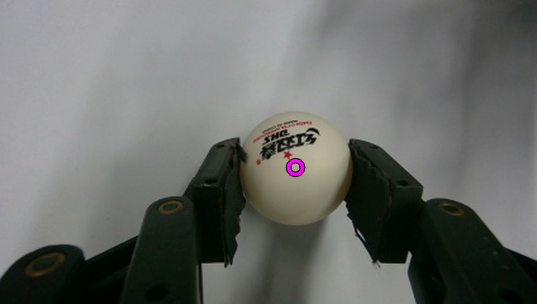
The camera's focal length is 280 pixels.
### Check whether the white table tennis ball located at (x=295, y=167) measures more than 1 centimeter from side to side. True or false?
true

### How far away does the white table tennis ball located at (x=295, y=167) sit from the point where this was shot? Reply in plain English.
I'd say 7.1 centimeters.

